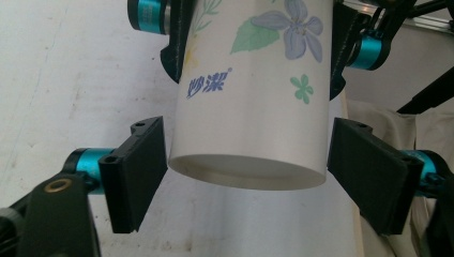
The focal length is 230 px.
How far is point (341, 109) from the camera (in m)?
0.241
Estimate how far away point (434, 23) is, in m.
1.250
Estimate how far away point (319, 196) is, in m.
0.207
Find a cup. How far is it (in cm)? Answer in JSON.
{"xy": [252, 107], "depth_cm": 6.5}
